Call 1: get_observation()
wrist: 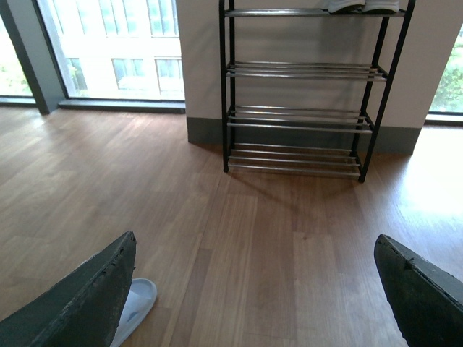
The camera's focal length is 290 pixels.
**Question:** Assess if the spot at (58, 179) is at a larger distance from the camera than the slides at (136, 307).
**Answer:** yes

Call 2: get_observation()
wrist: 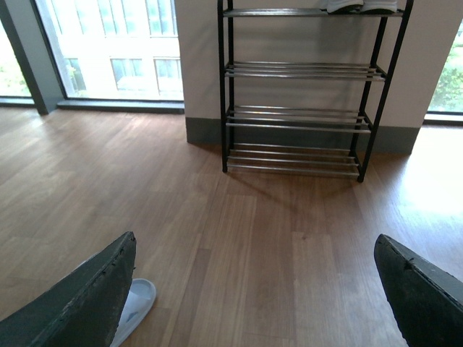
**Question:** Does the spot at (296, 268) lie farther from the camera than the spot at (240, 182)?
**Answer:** no

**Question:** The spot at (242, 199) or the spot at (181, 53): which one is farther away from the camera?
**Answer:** the spot at (181, 53)

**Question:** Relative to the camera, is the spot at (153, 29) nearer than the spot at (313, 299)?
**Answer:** no

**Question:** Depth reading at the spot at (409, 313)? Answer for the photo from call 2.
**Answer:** 8.2 cm

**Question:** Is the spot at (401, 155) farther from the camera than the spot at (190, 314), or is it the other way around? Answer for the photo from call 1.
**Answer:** the spot at (401, 155)

